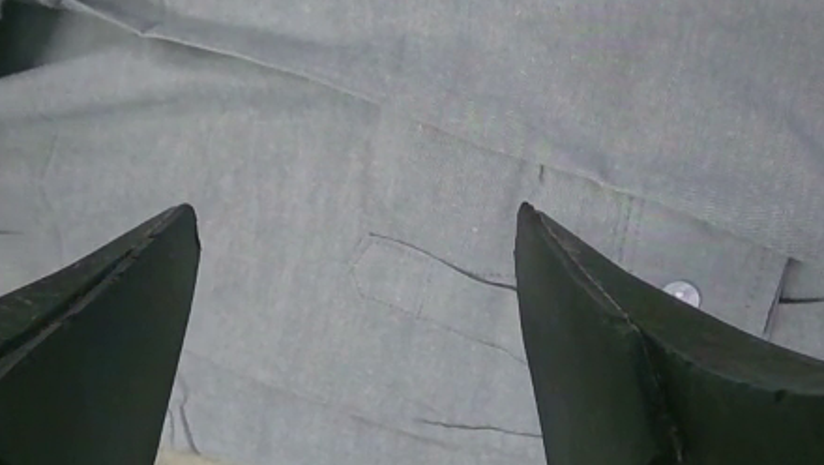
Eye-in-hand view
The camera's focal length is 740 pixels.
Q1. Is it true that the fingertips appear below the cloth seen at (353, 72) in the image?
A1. Yep.

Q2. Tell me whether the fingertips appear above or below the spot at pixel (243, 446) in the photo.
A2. The fingertips appear above the spot at pixel (243, 446) in the photo.

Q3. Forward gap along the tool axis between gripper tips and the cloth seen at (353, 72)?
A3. Around 12.5 cm to go.

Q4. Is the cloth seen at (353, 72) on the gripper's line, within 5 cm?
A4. Nope

